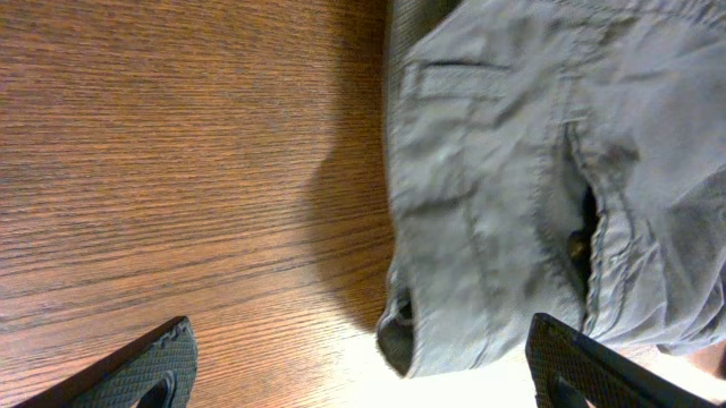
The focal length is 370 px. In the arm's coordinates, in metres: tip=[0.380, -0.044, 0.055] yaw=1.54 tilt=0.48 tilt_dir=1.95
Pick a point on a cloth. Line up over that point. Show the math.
Cloth: pixel (558, 94)
Going straight down, the gripper lands at: (292, 243)
Error right in the image ≈ 0.136 m
Error up in the image ≈ 0.063 m
Image right, in the arm's axes = (cos(yaw), sin(yaw)) = (cos(1.54), sin(1.54)) = (0.031, 1.000)
Image up, in the arm's axes = (-sin(yaw), cos(yaw)) = (-1.000, 0.031)
Move = error right * image right + error up * image up = 0.136 * (0.031, 1.000) + 0.063 * (-1.000, 0.031) = (-0.059, 0.138) m
Target = tip + move = (0.380, -0.044) + (-0.059, 0.138) = (0.321, 0.094) m
Length of the move = sqrt((-0.059)^2 + 0.138^2) = 0.150 m
Lined up before the move (within 0.02 m)? 0.150 >= 0.02, so no
